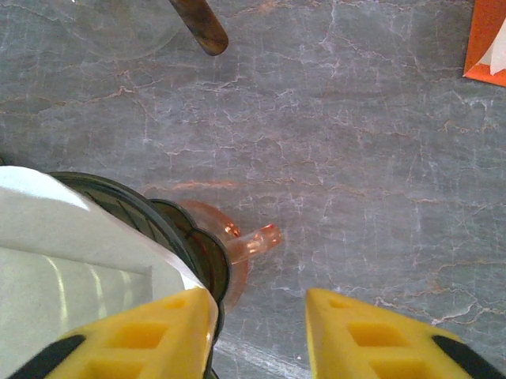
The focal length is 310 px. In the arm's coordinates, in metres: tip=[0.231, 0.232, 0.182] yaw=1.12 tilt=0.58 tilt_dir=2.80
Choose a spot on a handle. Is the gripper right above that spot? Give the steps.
Handle: at (211, 28)
Where the gripper would land: (270, 252)
Error right in the image ≈ -0.041 m
Error up in the image ≈ 0.168 m
Image right, in the arm's axes = (cos(yaw), sin(yaw)) = (cos(1.12), sin(1.12)) = (0.436, 0.900)
Image up, in the arm's axes = (-sin(yaw), cos(yaw)) = (-0.900, 0.436)
Move = error right × image right + error up × image up = -0.041 × (0.436, 0.900) + 0.168 × (-0.900, 0.436) = (-0.169, 0.036) m
New position = tip + move = (0.231, 0.232) + (-0.169, 0.036) = (0.062, 0.268) m
Length of the move = √((-0.169)² + 0.036²) = 0.173 m
Lined up (within 0.02 m)? 0.173 ≥ 0.02, so no
